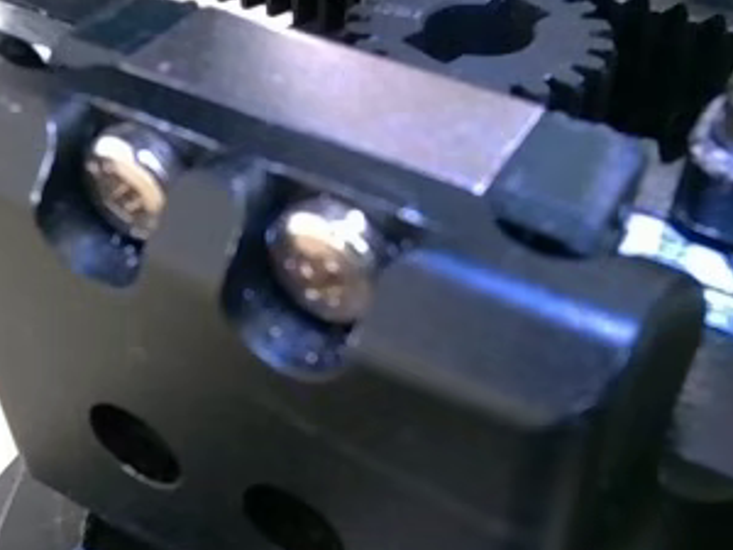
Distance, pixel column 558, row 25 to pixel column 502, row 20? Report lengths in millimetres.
4 mm
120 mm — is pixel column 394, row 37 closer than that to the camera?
Yes
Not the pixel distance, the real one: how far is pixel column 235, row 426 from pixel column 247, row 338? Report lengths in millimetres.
5 mm
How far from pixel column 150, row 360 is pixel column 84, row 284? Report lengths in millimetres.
5 mm
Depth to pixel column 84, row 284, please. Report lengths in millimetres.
48 mm
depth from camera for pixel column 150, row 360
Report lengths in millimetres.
49 mm
